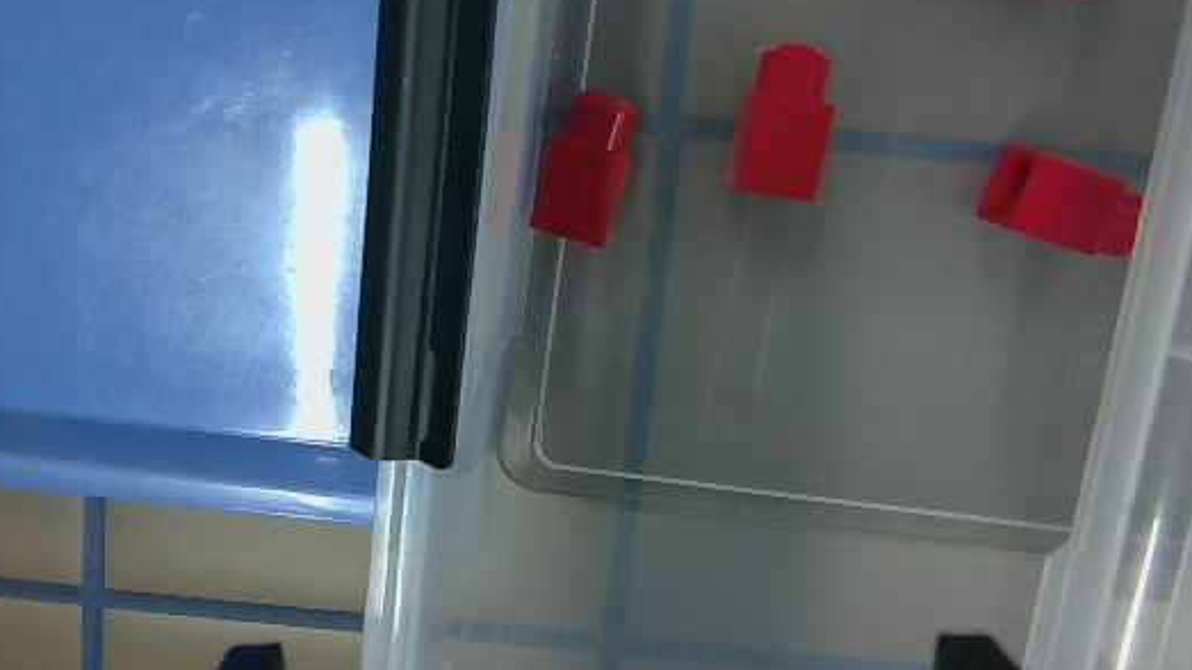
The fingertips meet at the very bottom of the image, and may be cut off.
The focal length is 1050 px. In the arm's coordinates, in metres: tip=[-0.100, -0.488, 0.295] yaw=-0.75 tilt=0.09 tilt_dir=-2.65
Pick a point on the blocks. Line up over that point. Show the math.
Blocks: at (584, 169)
Spot straight below the gripper: (570, 286)
Offset right in the picture ≈ 0.005 m
Offset up in the picture ≈ 0.054 m
Picture right, in the arm's axes = (cos(yaw), sin(yaw)) = (cos(-0.75), sin(-0.75)) = (0.732, -0.682)
Picture up, in the arm's axes = (-sin(yaw), cos(yaw)) = (0.682, 0.732)
Move = offset right * picture right + offset up * picture up = 0.005 * (0.732, -0.682) + 0.054 * (0.682, 0.732) = (0.040, 0.036) m
Target = tip + move = (-0.100, -0.488) + (0.040, 0.036) = (-0.060, -0.452) m
Distance to move = sqrt(0.040^2 + 0.036^2) = 0.054 m
Lined up before the move (within 0.02 m)? 0.054 >= 0.02, so no
